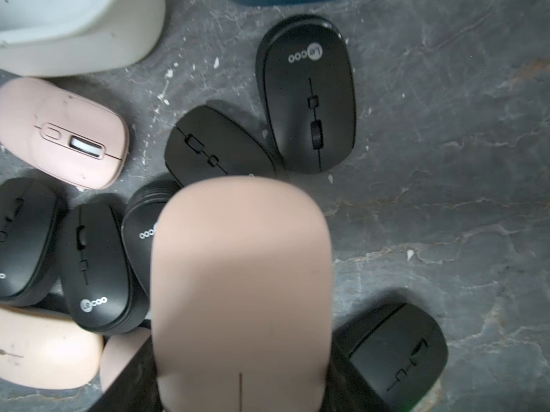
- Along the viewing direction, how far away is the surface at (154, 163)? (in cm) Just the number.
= 17
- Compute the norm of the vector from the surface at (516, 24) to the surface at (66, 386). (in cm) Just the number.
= 41
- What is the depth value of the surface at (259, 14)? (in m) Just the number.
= 0.17
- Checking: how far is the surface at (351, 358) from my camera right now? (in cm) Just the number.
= 17
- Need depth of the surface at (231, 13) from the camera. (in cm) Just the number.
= 17
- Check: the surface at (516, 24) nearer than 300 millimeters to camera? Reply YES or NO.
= YES
